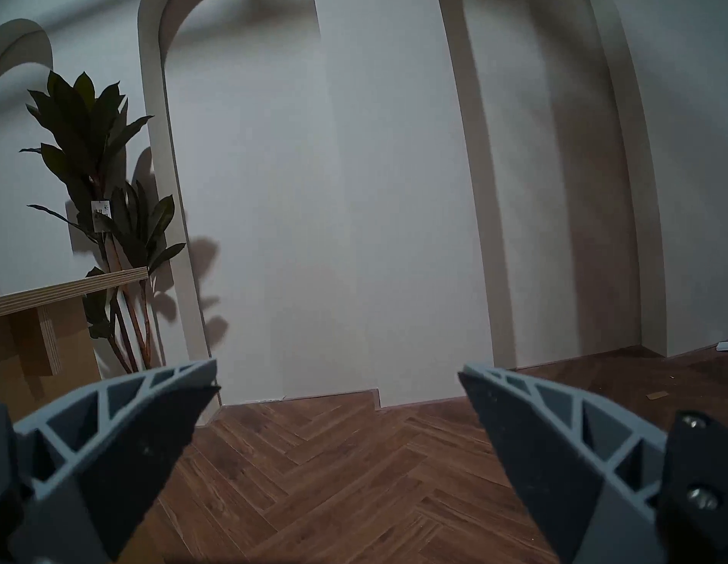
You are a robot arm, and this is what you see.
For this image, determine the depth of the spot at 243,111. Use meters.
roughly 1.608 m

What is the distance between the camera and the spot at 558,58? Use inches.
roughly 61.0 in

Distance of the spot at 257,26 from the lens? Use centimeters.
roughly 155.0 cm

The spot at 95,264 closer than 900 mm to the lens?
nope

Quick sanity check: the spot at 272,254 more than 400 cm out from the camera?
nope

